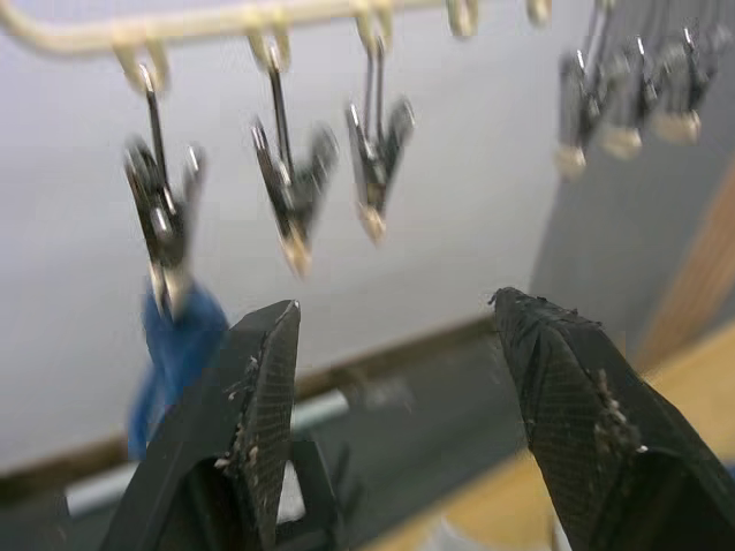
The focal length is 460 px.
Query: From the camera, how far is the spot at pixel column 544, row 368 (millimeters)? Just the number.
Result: 81
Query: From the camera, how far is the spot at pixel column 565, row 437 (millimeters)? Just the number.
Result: 74
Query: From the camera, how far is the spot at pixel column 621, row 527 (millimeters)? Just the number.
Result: 65
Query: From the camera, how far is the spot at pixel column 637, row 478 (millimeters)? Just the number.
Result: 61
